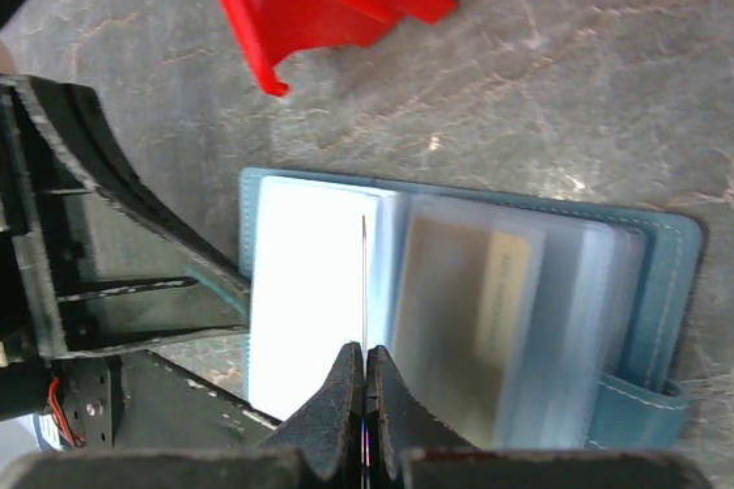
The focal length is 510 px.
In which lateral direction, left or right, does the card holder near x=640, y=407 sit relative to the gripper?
Right
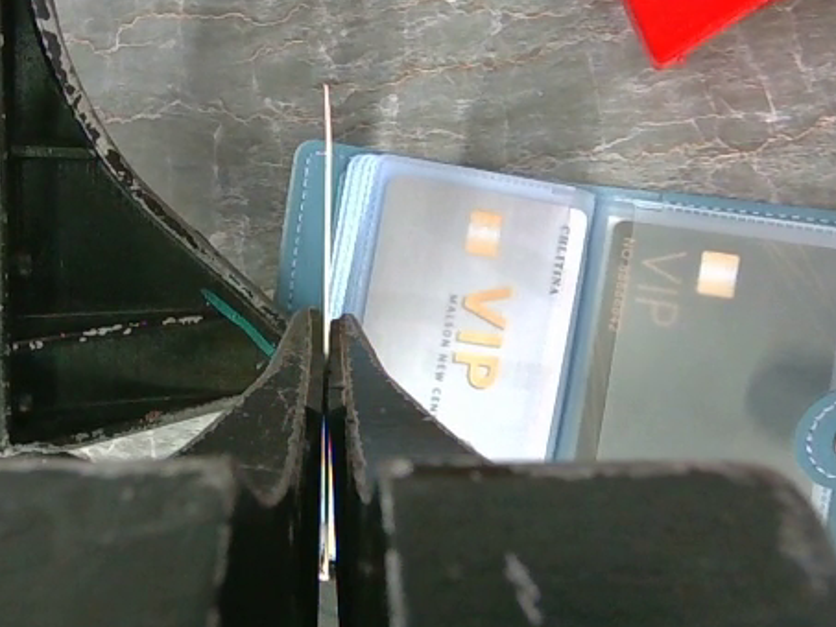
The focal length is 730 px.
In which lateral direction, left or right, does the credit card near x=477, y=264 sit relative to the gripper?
Right
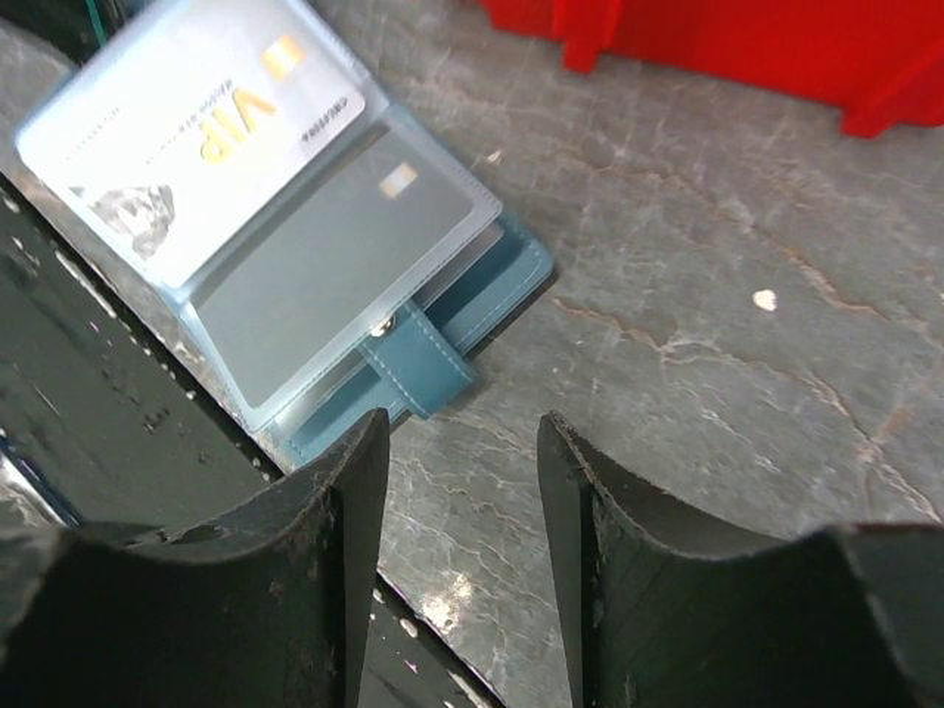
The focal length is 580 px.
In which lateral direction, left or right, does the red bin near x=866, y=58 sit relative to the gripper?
Right
